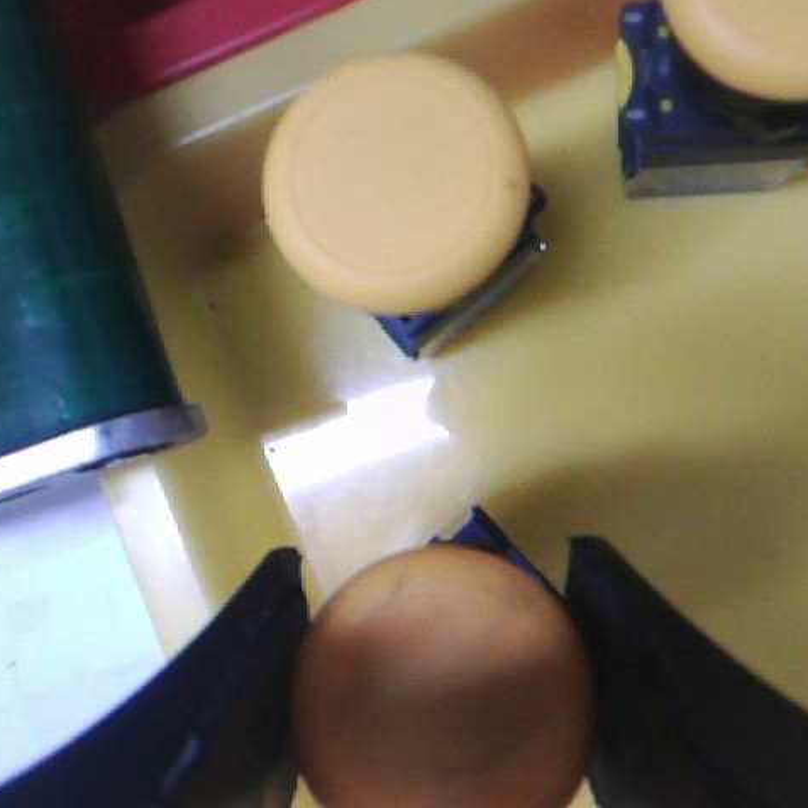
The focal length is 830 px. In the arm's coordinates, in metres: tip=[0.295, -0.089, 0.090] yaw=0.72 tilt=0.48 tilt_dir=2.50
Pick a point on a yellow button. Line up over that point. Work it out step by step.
Yellow button: pixel (446, 681)
Going straight down, the gripper lands at: (451, 611)
Error right in the image ≈ 0.002 m
Error up in the image ≈ -0.004 m
Image right, in the arm's axes = (cos(yaw), sin(yaw)) = (cos(0.72), sin(0.72)) = (0.752, 0.659)
Image up, in the arm's axes = (-sin(yaw), cos(yaw)) = (-0.659, 0.752)
Move = error right × image right + error up × image up = 0.002 × (0.752, 0.659) + (-0.004) × (-0.659, 0.752) = (0.004, -0.002) m
Target = tip + move = (0.295, -0.089) + (0.004, -0.002) = (0.299, -0.091) m
Length of the move = √(0.004² + (-0.002)²) = 0.004 m
Lined up to begin with (within 0.02 m)? 0.004 < 0.02, so yes
